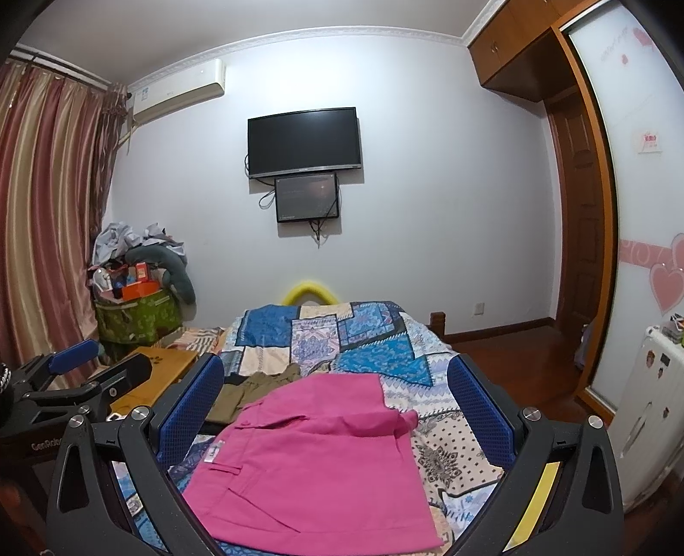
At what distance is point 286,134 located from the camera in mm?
1540

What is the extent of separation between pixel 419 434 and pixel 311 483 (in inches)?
10.63

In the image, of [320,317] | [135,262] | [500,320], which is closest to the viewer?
[320,317]

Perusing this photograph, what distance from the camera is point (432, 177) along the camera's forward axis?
5.512 feet

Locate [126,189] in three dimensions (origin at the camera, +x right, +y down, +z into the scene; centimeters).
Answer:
(-181.3, -76.2, 160.9)

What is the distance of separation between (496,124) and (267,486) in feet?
7.913

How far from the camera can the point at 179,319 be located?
1747 mm

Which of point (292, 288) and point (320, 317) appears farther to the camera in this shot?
point (292, 288)

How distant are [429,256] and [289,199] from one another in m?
1.017

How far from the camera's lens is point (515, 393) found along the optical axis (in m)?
1.218

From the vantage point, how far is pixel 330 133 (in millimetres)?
1550

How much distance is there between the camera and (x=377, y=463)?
31.4 cm

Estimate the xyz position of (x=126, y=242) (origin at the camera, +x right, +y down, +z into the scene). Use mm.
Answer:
(-1559, -270, 1457)

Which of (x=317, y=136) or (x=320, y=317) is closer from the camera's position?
(x=320, y=317)

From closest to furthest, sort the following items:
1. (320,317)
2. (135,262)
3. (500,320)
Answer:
(320,317) → (135,262) → (500,320)

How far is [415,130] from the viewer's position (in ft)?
5.291

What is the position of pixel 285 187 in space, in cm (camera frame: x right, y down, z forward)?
(-35.5, -57.5, 160.0)

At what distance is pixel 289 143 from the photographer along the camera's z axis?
5.092ft

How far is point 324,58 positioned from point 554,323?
9.560ft

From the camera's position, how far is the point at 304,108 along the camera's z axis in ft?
5.136

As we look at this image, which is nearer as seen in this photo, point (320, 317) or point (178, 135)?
point (320, 317)

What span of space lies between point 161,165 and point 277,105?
3.341 ft

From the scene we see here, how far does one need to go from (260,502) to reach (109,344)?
1957 mm
